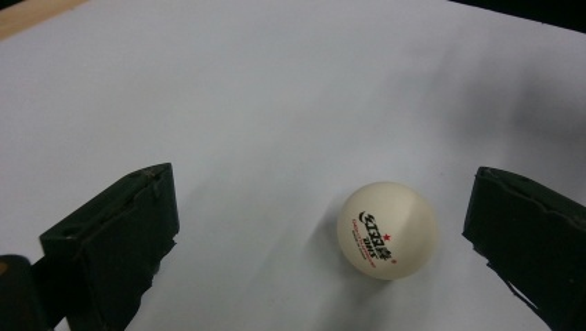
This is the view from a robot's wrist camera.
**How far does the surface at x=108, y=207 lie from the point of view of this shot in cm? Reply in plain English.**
Roughly 6.4 cm from the viewpoint.

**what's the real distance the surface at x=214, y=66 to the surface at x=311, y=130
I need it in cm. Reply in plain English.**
It comes to 9.3 cm.

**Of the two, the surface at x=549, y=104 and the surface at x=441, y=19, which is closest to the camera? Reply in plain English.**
It's the surface at x=549, y=104.

